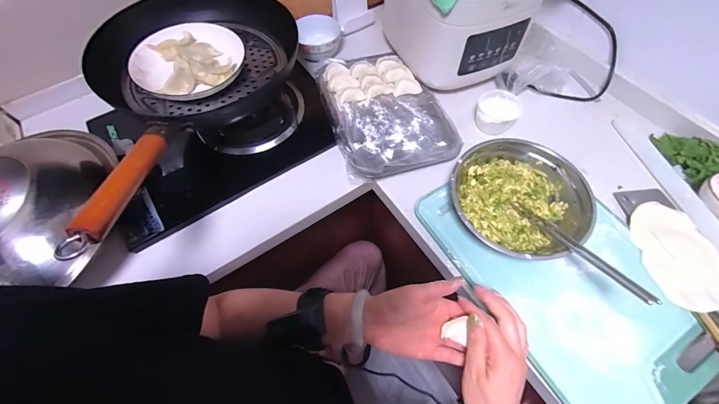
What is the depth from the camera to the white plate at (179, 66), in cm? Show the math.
Opposite edges: (127, 61), (243, 61)
Real size across the view: about 18.6 cm
Apparent size = 243 - 127 = 116 px
Focal length: about 310 px
Depth = focal length * real size / apparent size = 310 * 18.6 / 116 = 49.7 cm
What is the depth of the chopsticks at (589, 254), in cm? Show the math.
Opposite edges: (510, 202), (659, 304)
Real size across the view: about 24.3 cm
Apparent size = sqrt((659 - 510)^2 + (304 - 202)^2) = 181 px
Depth = focal length * real size / apparent size = 310 * 24.3 / 181 = 41.6 cm
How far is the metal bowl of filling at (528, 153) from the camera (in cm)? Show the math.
Opposite edges: (450, 198), (594, 198)
Real size across the view: about 22.0 cm
Apparent size = 594 - 450 = 144 px
Depth = focal length * real size / apparent size = 310 * 22.0 / 144 = 47.4 cm
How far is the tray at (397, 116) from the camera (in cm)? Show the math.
Opposite edges: (369, 56), (409, 171)
Real size across the view: about 23.3 cm
Apparent size = sqrt((409 - 369)^2 + (171 - 56)^2) = 122 px
Depth = focal length * real size / apparent size = 310 * 23.3 / 122 = 59.2 cm
